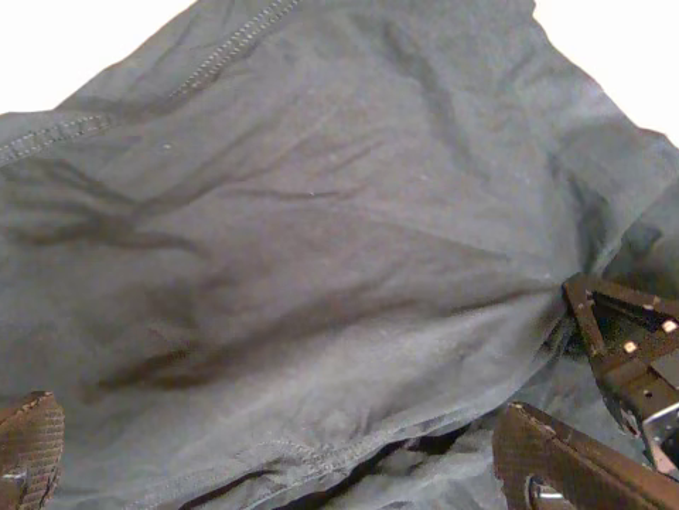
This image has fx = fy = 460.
Lateral shift needed to align the end effector with the black garment near <249, 250>?
=> left by 0.8 in
What distance along the pointing axis separates the jaws from the black garment near <249, 250>?
=> 7.0 in
